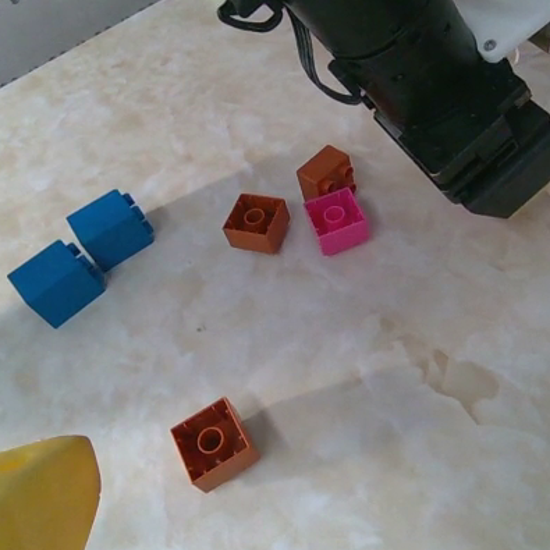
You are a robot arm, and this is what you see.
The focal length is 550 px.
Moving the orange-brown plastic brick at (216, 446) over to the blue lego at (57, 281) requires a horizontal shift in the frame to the left.
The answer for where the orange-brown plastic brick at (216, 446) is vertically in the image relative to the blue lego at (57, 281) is down.
